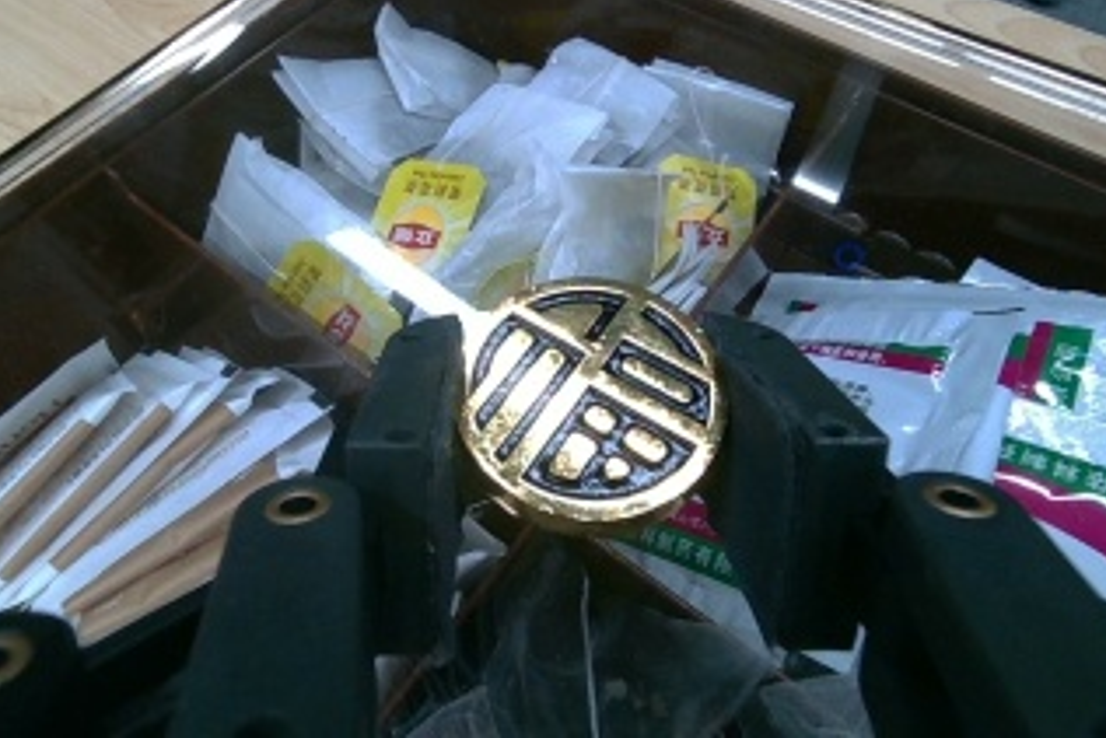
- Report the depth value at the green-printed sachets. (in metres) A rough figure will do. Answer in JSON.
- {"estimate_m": 0.14}
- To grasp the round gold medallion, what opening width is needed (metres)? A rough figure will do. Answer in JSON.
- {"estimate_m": 0.03}
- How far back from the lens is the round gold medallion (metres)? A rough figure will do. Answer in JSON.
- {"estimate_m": 0.09}
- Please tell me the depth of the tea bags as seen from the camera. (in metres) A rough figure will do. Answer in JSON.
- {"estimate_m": 0.17}
